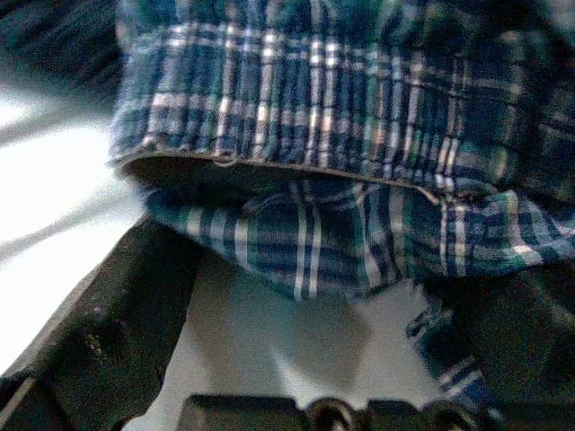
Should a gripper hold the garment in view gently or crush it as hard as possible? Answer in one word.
Gently
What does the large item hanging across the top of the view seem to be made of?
It seems to be made of soft woven fabric.
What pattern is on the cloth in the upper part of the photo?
It has a plaid pattern of crossing light and dark stripes.
9 centimetres — is the plaid hem seen at column 296, row 233 closer than that to the camera?
yes
